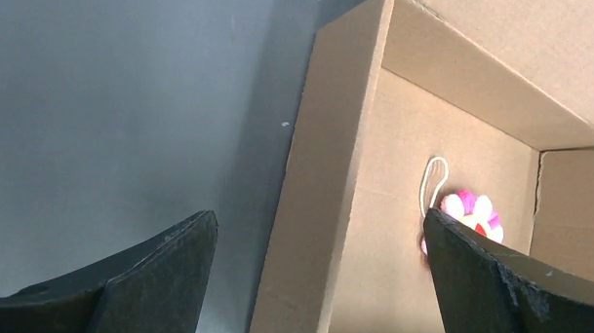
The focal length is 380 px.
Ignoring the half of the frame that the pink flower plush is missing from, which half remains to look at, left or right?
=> right
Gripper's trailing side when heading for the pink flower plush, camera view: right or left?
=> left
